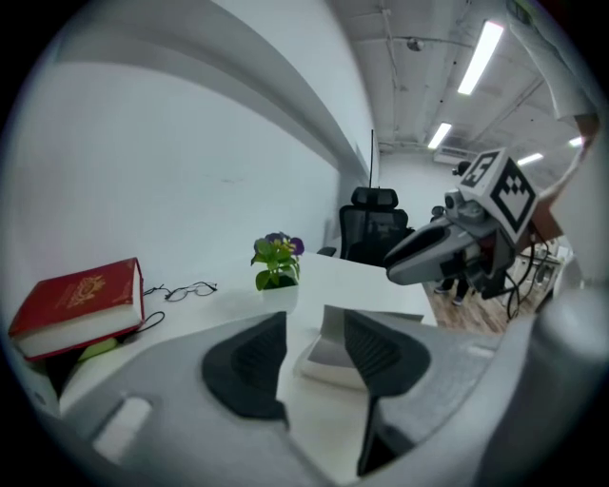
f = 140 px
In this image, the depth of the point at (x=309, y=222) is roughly 87.2 cm.
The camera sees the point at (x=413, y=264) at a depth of 12.9 cm.
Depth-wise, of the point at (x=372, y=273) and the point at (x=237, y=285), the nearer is the point at (x=237, y=285).
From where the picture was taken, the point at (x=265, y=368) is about 6.4 cm away.
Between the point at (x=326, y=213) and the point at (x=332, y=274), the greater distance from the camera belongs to the point at (x=326, y=213).
